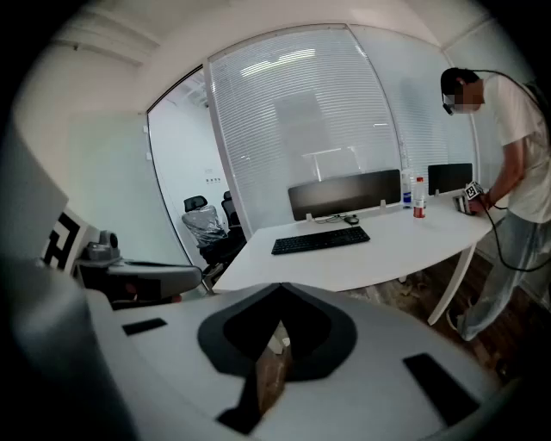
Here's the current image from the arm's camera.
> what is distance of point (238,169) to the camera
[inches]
35.6
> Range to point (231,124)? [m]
0.809
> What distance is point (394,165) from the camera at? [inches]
27.5
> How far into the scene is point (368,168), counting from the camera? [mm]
746
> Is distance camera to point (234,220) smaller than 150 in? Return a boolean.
true
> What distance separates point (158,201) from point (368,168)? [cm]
190.2
